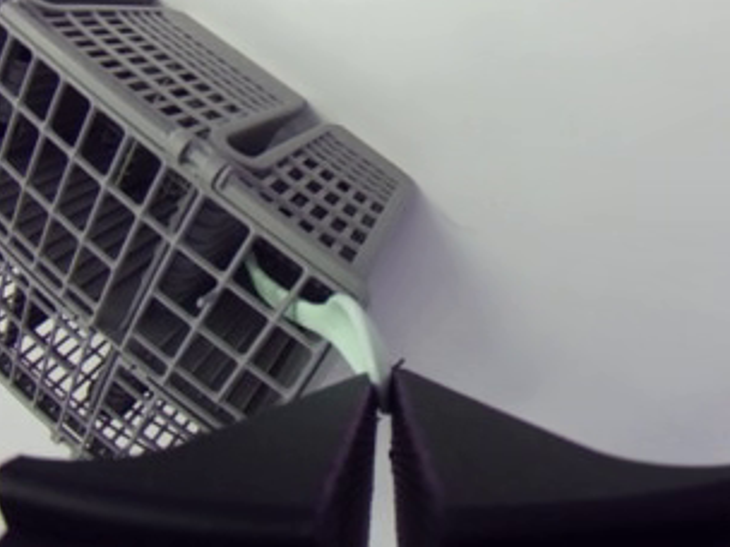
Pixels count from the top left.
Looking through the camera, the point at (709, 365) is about 9.7 in away.
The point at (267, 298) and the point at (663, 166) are 7.2 in apart.
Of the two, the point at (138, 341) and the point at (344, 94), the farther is the point at (344, 94).
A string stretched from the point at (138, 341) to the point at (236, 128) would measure 3.0 in.
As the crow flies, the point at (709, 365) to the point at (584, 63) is 6.8 in.
